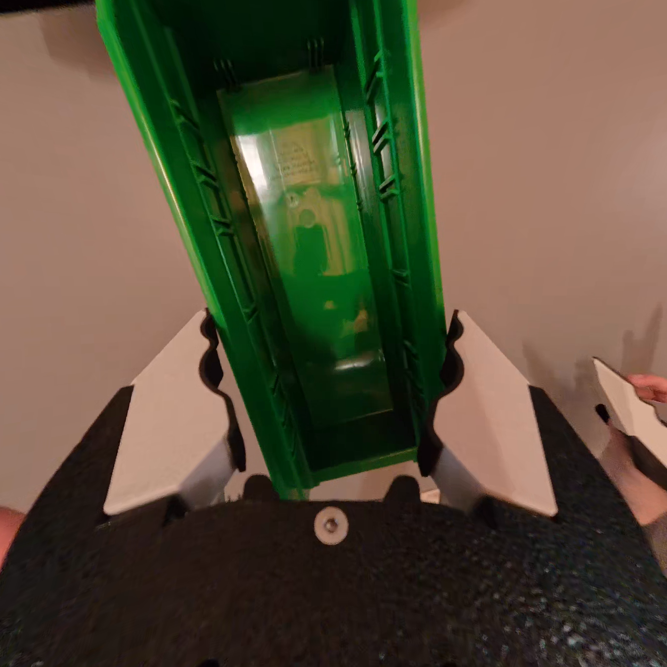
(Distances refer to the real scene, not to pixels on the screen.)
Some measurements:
* **Distance (the point at (178, 27), the point at (120, 9)):** 4 centimeters
* **Distance (the point at (96, 279), the point at (218, 183)):** 24 centimeters
* **Distance (the point at (175, 203), the point at (196, 338)):** 6 centimeters
* **camera distance difference the point at (647, 258) vs the point at (175, 203):** 22 centimeters
* **the point at (196, 338) depth:** 11 centimeters
* **the point at (120, 9) observed depth:** 10 centimeters
* **the point at (178, 27) distance from lens:** 13 centimeters
